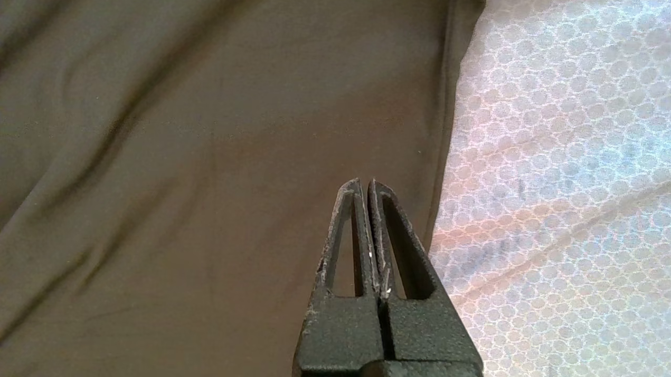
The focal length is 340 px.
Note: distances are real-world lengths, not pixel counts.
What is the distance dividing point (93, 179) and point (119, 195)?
0.018m

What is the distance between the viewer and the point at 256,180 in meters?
0.174

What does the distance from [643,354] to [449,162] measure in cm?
14.8

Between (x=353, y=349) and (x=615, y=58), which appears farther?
(x=615, y=58)

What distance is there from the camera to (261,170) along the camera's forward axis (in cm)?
17.2

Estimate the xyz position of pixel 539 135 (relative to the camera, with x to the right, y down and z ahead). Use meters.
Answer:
(0.095, -0.025, 0.157)

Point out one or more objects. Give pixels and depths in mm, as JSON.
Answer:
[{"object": "sheet", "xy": [552, 183], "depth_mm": 162}, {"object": "garment", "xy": [209, 157], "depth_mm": 173}]

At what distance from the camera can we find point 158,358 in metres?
0.208

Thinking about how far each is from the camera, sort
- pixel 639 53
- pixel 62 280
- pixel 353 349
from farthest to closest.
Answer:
pixel 62 280
pixel 639 53
pixel 353 349

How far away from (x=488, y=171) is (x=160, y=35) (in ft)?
0.555

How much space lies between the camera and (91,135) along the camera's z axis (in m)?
0.177

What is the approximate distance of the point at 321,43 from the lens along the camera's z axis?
156mm

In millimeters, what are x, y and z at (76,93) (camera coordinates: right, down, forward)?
(-135, -49, 176)

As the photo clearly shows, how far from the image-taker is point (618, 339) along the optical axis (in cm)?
17.8

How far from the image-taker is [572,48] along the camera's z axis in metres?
0.144

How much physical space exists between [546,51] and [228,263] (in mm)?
187

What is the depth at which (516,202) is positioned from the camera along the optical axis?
167 mm

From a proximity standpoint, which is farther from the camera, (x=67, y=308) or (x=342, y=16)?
(x=67, y=308)
